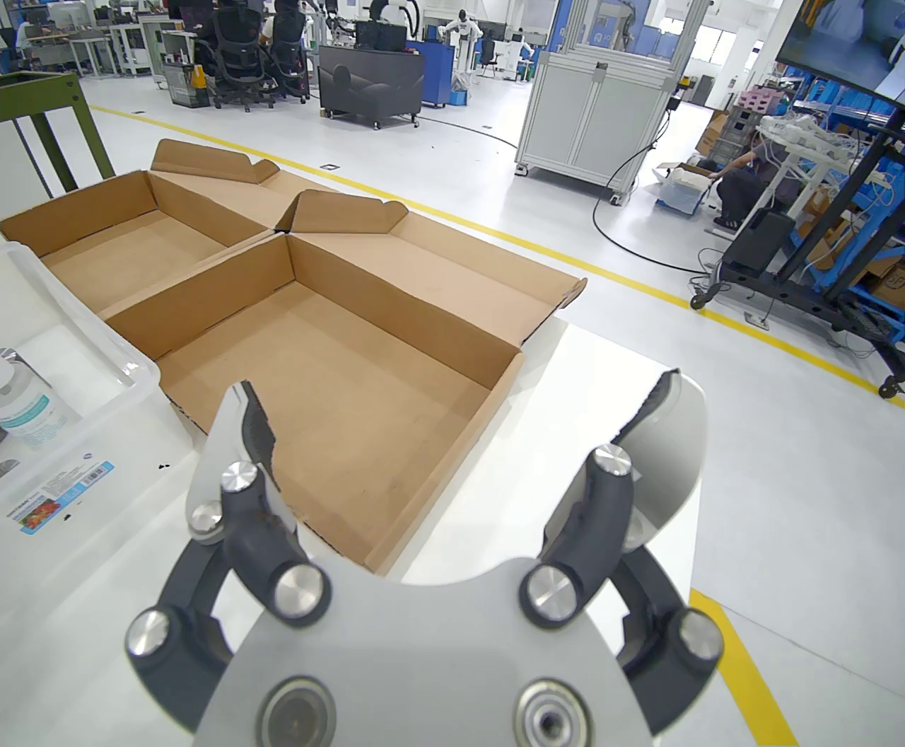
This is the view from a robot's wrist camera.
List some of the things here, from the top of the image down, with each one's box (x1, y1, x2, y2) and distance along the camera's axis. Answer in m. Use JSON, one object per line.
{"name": "black monitor", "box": [168, 0, 214, 21], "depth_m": 3.005}
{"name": "black office chair", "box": [197, 3, 276, 112], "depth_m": 3.395}
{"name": "white humanoid robot", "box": [438, 9, 483, 79], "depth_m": 5.260}
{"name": "black office chair", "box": [269, 11, 310, 104], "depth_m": 3.613}
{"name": "black office chair", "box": [479, 37, 498, 77], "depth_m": 6.258}
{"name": "blue cabinet", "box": [407, 40, 455, 107], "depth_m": 4.067}
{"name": "black rolling stand", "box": [318, 45, 425, 129], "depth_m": 3.139}
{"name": "open cardboard box", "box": [151, 139, 334, 228], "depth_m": 0.623}
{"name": "open cardboard box", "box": [0, 172, 272, 319], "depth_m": 0.481}
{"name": "open cardboard box", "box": [107, 191, 585, 572], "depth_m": 0.406}

